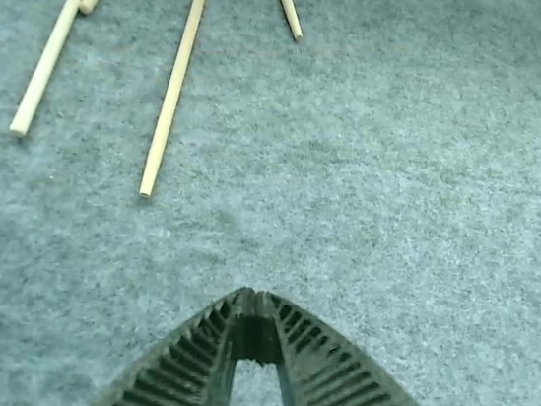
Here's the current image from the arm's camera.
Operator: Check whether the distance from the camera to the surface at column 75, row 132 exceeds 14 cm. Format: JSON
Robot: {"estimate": true}
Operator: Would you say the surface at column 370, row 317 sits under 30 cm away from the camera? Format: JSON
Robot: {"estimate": true}
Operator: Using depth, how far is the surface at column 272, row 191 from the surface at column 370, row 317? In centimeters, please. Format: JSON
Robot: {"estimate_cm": 7.0}
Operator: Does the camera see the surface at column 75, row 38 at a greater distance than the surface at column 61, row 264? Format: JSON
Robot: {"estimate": true}
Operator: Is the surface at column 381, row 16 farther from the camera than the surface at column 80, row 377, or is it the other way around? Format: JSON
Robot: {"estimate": "surface at column 381, row 16"}
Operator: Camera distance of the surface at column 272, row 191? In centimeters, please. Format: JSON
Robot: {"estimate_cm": 20.3}
